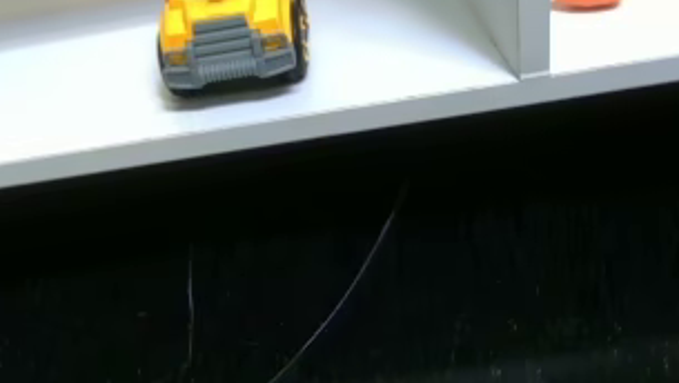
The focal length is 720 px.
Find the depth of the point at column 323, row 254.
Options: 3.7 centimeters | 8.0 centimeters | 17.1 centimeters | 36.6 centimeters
36.6 centimeters
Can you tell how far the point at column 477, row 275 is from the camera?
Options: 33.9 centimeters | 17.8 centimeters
33.9 centimeters
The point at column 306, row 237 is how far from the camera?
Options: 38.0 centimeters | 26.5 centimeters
38.0 centimeters
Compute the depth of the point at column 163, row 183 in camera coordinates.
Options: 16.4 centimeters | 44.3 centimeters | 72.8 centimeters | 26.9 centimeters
44.3 centimeters
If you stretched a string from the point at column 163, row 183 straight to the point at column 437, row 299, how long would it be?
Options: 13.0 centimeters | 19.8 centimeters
19.8 centimeters
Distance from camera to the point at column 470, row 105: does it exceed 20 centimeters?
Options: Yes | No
Yes
